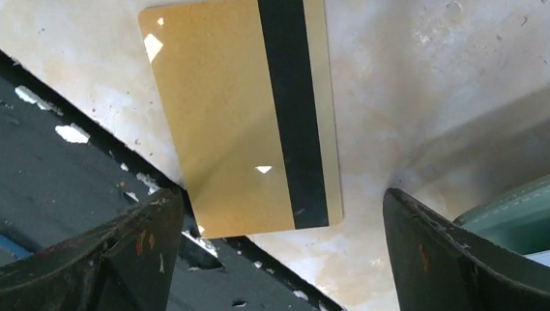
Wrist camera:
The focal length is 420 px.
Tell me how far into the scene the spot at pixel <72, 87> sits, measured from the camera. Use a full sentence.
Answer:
Looking through the camera, the spot at pixel <72, 87> is about 13.5 cm away.
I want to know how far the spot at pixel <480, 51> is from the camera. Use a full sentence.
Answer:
From the viewpoint of this photo, the spot at pixel <480, 51> is 12.1 cm away.
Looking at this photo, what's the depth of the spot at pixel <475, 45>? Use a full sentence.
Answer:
The camera's distance to the spot at pixel <475, 45> comes out to 12.0 cm.
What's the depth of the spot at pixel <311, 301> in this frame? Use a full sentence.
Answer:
As far as I can tell, the spot at pixel <311, 301> is 17.9 cm from the camera.
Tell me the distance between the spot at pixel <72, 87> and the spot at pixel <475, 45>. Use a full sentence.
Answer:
The actual distance between the spot at pixel <72, 87> and the spot at pixel <475, 45> is close to 12.6 cm.
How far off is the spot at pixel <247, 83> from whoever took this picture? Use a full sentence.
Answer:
The range from the camera to the spot at pixel <247, 83> is 13.1 cm.
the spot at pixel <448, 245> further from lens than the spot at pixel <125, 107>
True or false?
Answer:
False.
